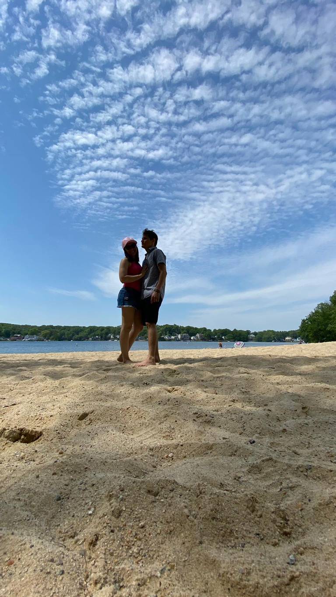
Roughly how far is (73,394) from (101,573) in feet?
5.70

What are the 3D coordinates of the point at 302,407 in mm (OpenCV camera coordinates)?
(953, 769, 2260)

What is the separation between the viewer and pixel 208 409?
2240mm

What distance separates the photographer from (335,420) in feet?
6.70

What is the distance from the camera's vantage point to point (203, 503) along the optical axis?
127 centimetres

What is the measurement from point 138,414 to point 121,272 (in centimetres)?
271

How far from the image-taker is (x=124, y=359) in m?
4.66

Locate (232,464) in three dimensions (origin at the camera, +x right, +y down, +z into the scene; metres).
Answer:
(0.31, 0.80, 1.55)

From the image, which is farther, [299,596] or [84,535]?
[84,535]

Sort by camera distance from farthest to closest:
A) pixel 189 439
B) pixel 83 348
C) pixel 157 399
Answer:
pixel 83 348 > pixel 157 399 > pixel 189 439

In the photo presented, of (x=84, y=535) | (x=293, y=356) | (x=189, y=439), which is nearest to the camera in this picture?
(x=84, y=535)

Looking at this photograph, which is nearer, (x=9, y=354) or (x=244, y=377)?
(x=244, y=377)

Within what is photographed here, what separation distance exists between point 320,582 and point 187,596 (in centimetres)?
40

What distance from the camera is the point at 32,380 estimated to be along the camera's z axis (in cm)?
346

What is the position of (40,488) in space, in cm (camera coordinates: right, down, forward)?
(-55, 82, 138)

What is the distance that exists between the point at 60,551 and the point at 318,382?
2606mm

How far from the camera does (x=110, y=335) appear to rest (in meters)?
48.2

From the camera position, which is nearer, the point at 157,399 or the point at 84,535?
the point at 84,535

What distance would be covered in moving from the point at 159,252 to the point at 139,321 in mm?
1065

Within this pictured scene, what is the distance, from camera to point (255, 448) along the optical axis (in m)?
1.69

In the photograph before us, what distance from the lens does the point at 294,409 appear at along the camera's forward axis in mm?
2225

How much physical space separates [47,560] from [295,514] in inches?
35.5

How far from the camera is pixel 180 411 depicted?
2.16 metres
